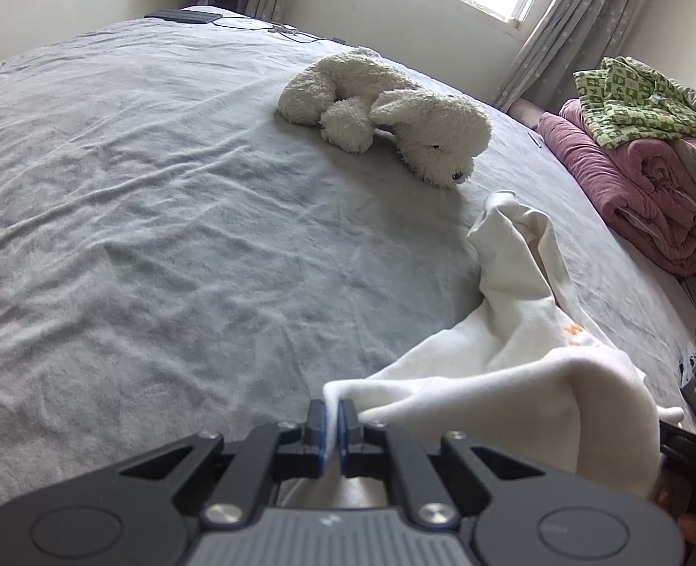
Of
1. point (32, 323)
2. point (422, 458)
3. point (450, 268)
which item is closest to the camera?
point (422, 458)

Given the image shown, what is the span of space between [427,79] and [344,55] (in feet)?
2.82

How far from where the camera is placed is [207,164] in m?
0.30

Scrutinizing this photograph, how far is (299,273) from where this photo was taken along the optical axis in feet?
0.81

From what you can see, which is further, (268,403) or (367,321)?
(367,321)

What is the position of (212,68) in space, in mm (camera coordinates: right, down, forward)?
(-235, -396, 543)

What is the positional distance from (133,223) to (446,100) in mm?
363

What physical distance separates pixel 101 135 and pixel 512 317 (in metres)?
0.42

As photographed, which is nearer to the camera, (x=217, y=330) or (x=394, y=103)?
(x=217, y=330)

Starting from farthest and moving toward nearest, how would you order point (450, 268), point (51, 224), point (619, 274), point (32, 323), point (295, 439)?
1. point (619, 274)
2. point (450, 268)
3. point (51, 224)
4. point (32, 323)
5. point (295, 439)

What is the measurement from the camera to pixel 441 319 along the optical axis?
0.27 meters

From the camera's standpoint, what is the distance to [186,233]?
0.23 m

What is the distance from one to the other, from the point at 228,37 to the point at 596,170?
3.501ft

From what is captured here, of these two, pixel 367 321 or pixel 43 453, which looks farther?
pixel 367 321

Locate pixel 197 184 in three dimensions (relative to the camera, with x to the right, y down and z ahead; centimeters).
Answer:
(-12.4, -8.5, 27.9)

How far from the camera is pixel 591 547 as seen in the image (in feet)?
0.13

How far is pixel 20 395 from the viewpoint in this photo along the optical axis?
119 mm

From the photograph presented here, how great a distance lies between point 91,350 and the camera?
0.15 m

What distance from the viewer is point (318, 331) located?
219 millimetres

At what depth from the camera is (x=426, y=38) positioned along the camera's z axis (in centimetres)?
189.2

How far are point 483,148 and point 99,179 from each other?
0.43 m

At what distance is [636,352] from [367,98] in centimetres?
49.6

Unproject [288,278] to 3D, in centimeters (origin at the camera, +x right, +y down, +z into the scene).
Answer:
(-4.0, -0.3, 24.1)
